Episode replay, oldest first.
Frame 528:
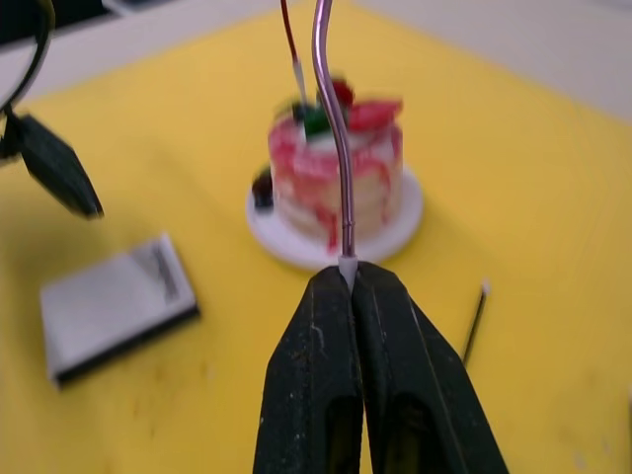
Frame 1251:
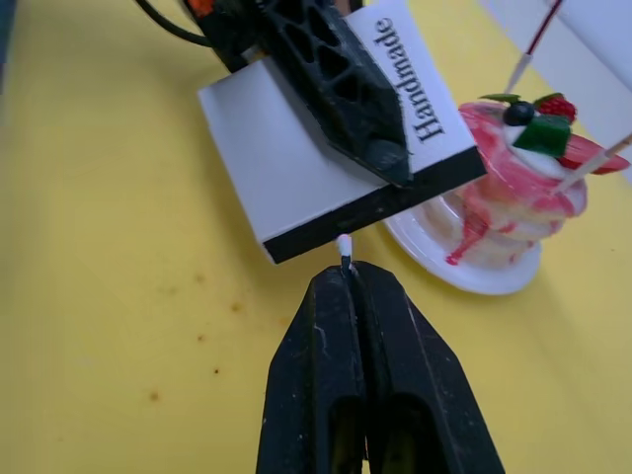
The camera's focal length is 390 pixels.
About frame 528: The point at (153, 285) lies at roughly 24.1 cm from the camera.
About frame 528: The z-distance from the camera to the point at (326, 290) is 7.9 cm.
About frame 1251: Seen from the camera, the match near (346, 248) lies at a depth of 10.5 cm.
